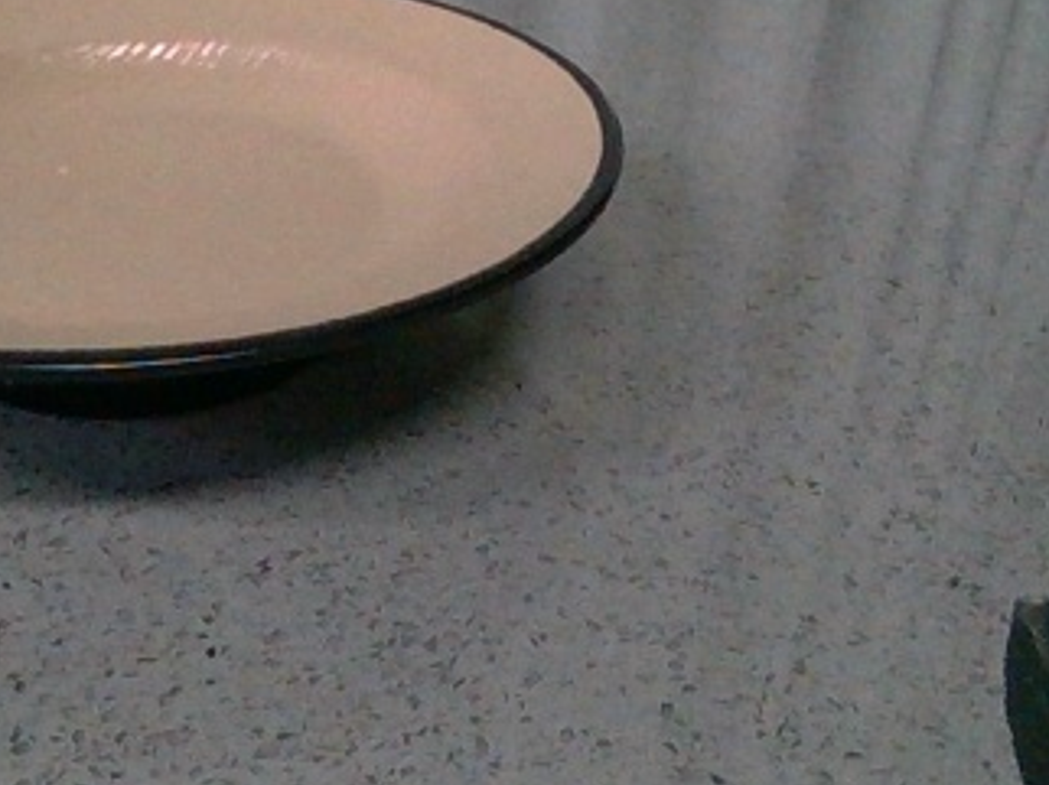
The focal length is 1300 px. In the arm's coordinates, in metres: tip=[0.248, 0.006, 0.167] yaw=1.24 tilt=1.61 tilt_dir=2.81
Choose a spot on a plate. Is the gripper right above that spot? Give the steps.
Plate: pixel (125, 187)
Spot straight below the gripper: below the image
Error right in the image ≈ -0.069 m
Error up in the image ≈ 0.243 m
Image right, in the arm's axes = (cos(yaw), sin(yaw)) = (cos(1.24), sin(1.24)) = (0.325, 0.946)
Image up, in the arm's axes = (-sin(yaw), cos(yaw)) = (-0.946, 0.325)
Move = error right * image right + error up * image up = -0.069 * (0.325, 0.946) + 0.243 * (-0.946, 0.325) = (-0.252, 0.014) m
Target = tip + move = (0.248, 0.006) + (-0.252, 0.014) = (-0.004, 0.020) m
Distance to move = sqrt((-0.252)^2 + 0.014^2) = 0.252 m
Lined up (within 0.02 m)? 0.252 >= 0.02, so no
